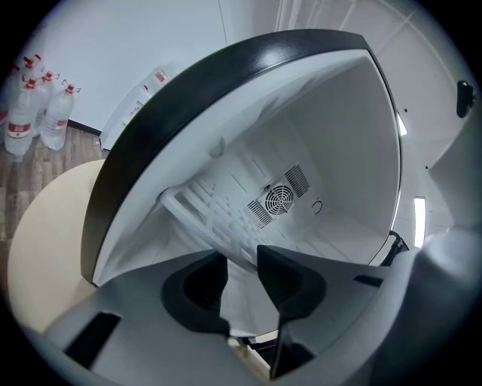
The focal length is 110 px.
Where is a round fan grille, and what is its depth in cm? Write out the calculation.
Location: (277, 202)
Opposite edges: (268, 212), (289, 189)
Apparent size = sqrt((289 - 268)^2 + (212 - 189)^2) = 31 px
True size: about 8.6 cm
Depth = focal length * true size / apparent size = 110 * 8.6 / 31 = 30.5 cm
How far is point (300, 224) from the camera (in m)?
0.335
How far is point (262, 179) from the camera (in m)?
0.273
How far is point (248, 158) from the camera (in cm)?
25.3
